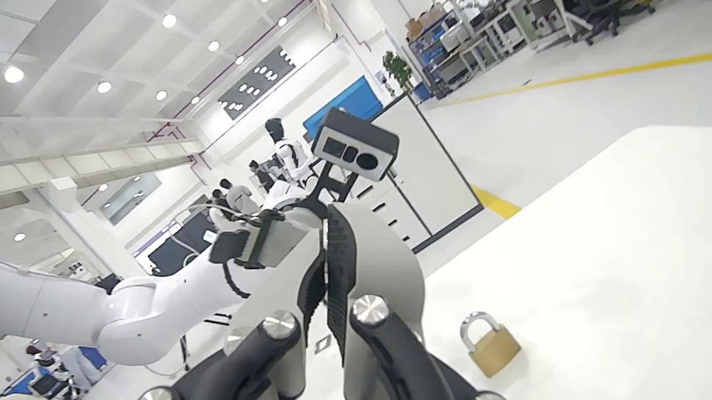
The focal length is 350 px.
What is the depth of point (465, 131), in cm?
397.9
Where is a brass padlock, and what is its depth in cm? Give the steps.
Location: (496, 349)
Endpoints: (470, 355), (504, 326)
Apparent size = sqrt((504 - 470)^2 + (355 - 326)^2) = 45 px
Actual size: about 4.2 cm
Distance = focal length * actual size / apparent size = 350 * 4.2 / 45 = 32.7 cm
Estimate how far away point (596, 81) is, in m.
2.71
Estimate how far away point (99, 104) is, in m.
5.04
